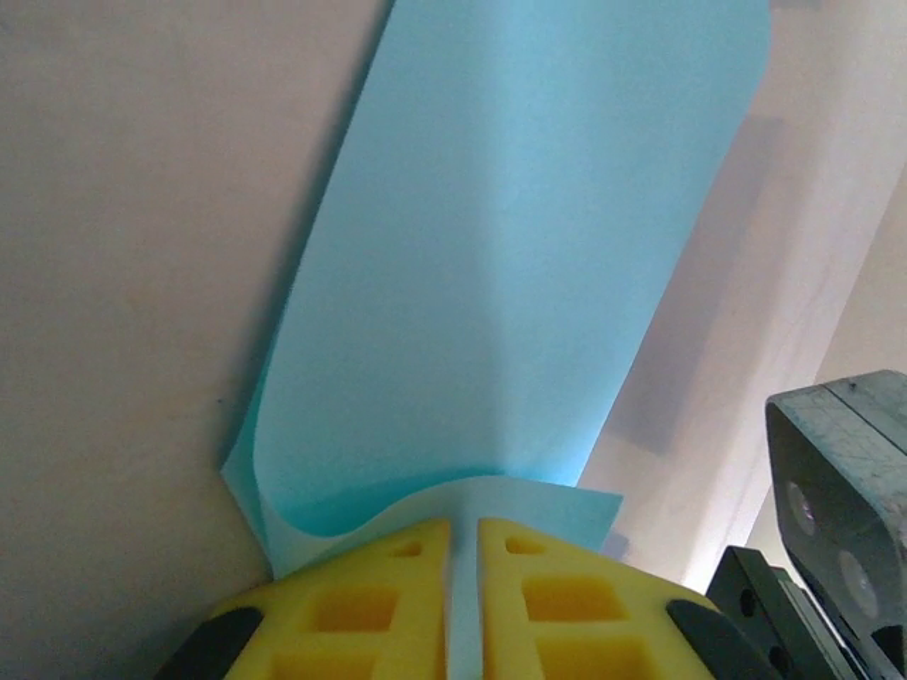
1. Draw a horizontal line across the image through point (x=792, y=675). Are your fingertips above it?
Yes.
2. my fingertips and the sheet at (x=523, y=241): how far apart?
About 5.1 centimeters.
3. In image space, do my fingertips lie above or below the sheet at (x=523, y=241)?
Below.
